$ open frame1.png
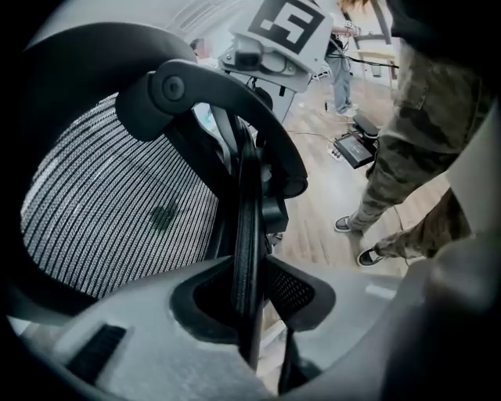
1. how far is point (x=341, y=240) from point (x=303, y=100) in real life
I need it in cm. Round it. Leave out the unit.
252
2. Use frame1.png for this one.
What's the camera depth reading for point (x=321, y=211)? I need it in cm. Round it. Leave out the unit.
85
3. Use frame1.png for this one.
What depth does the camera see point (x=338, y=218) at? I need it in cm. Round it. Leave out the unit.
75
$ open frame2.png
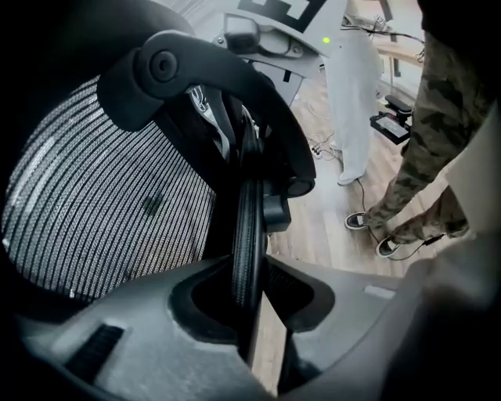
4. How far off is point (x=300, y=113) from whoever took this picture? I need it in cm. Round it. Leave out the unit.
140
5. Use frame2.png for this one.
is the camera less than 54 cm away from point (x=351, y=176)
No.
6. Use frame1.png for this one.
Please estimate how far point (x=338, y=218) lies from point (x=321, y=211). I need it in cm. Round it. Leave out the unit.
13
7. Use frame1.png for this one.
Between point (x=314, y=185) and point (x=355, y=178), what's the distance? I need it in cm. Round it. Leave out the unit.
36
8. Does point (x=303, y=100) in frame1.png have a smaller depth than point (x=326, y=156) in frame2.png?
No.
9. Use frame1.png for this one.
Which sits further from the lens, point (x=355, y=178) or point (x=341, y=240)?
point (x=355, y=178)
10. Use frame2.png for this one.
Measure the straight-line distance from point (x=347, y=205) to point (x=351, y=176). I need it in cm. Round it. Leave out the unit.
23
